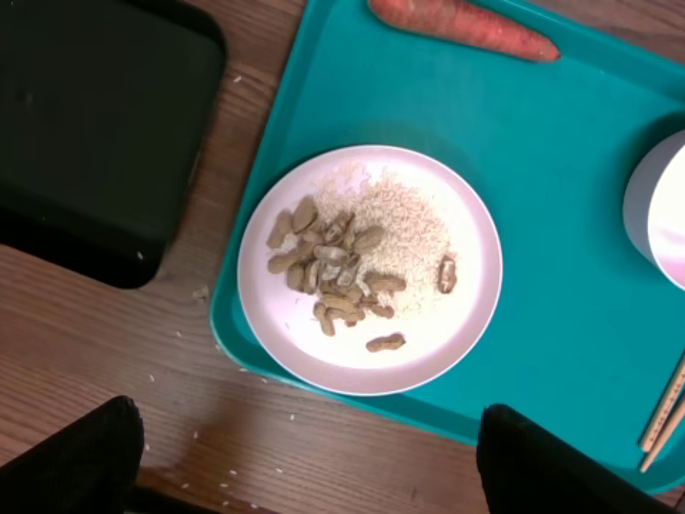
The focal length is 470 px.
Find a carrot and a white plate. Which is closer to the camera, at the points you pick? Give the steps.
Carrot: at (454, 20), depth ≈ 27.9 cm
White plate: at (330, 361), depth ≈ 36.3 cm
Comparison: 27.9 < 36.3
Closer to the camera: carrot
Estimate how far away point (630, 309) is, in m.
0.35
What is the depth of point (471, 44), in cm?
29.3
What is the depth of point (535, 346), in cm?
36.1
